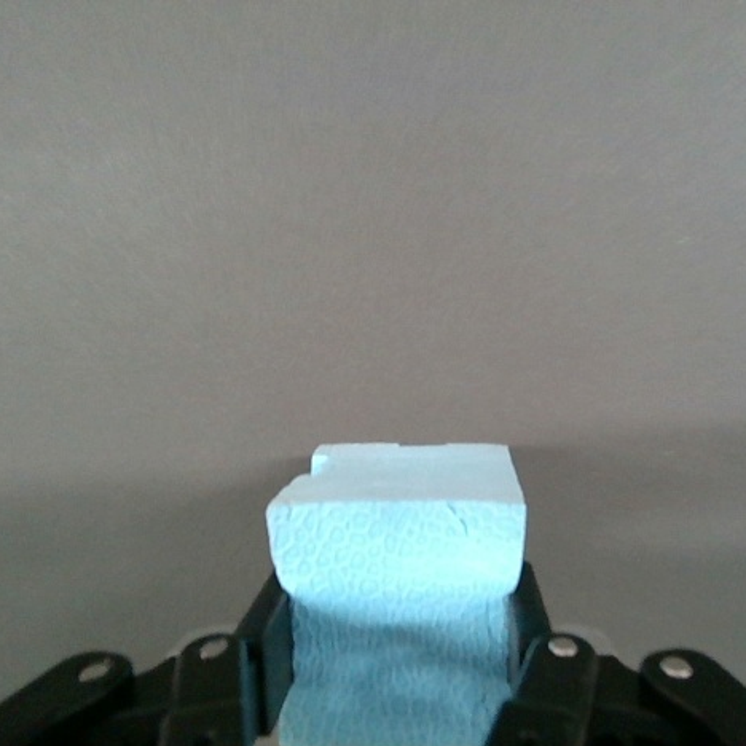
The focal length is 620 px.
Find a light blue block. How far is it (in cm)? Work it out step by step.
Position in the image: (397, 542)
Edges: (292, 597), (506, 597)
Size in pixels = 506 - 292 = 214 px
True size ≈ 4.8 cm
Depth = focal length * true size / size in pixels = 620 * 4.8 / 214 = 13.9 cm
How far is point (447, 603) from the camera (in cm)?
13.7
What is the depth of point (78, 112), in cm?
22.3
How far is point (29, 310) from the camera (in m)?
0.232
